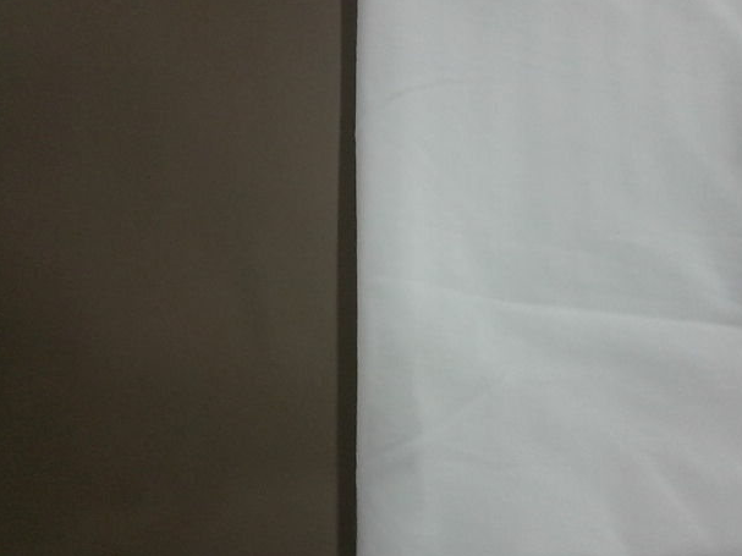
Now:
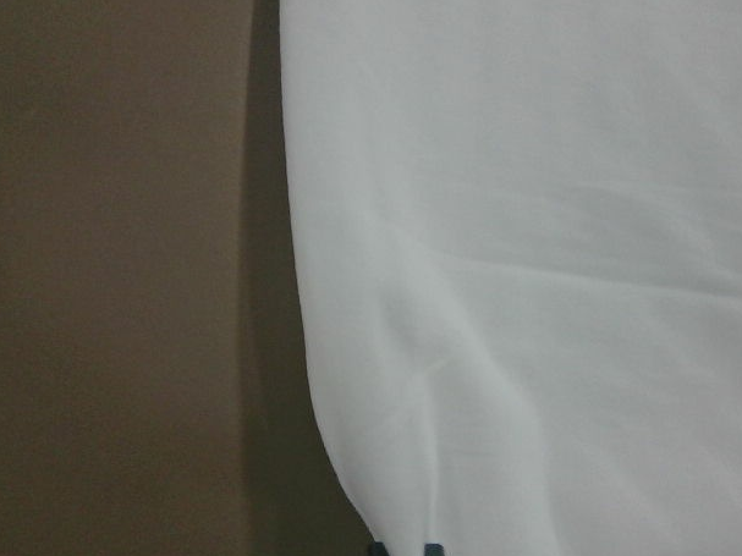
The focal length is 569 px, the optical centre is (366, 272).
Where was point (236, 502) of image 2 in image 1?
[326, 465]
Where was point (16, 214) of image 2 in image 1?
[137, 224]
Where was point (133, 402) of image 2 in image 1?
[239, 381]
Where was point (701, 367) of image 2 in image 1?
[733, 348]
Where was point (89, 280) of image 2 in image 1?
[199, 278]
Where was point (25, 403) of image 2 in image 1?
[151, 382]
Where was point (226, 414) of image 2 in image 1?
[315, 391]
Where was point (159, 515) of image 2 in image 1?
[263, 475]
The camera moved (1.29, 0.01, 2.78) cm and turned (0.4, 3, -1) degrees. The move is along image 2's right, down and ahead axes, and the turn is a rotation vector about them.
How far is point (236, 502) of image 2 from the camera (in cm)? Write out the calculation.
In image 1: (326, 465)
Lens distortion: small
Without the rotation = (326, 465) rotated by (-0.4, -3, 1) degrees = (292, 469)
Disparity in x = 292 - 236 = 56 px
Pixels from centre = 292 - 366 = -74 px
Depth = (focal length × move right - pixels from centre × move ahead) / disparity = (569 × 1.29 - (-74) × 2.78) / 56 = (734.01 - (-205.72)) / 56 = 939.73 / 56 = 16.8 cm
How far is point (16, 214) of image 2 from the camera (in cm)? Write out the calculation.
In image 1: (137, 224)
Lens distortion: small
Without the rotation = (137, 224) rotated by (-0.4, -3, 1) degrees = (103, 223)
Disparity in x = 103 - 16 = 87 px
Pixels from centre = 103 - 366 = -263 px
Depth = (focal length × move right - pixels from centre × move ahead) / disparity = (569 × 1.29 - (-263) × 2.78) / 87 = (734.01 - (-731.14)) / 87 = 1465.15 / 87 = 16.8 cm
